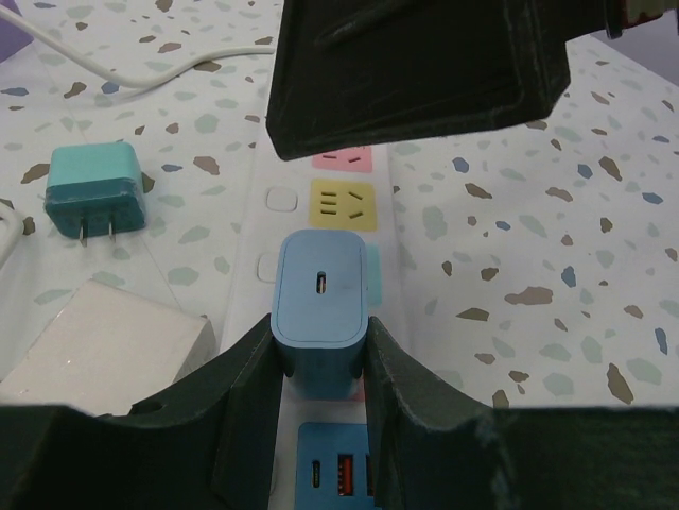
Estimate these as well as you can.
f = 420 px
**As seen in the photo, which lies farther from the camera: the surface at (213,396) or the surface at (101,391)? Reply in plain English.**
Comparing how far the surface at (213,396) and the surface at (101,391) are from the camera, the farther is the surface at (101,391).

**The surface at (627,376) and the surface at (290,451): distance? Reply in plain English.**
The estimated distance from the surface at (290,451) to the surface at (627,376) is 179 mm.

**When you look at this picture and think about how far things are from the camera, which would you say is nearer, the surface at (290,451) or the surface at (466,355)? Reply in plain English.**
In this photo, of the surface at (290,451) and the surface at (466,355), the one closer to the camera is the surface at (290,451).

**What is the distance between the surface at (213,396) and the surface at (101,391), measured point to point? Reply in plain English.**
A string stretched from the surface at (213,396) to the surface at (101,391) would measure 95 mm.

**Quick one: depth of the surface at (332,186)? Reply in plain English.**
The surface at (332,186) is at a depth of 220 mm.

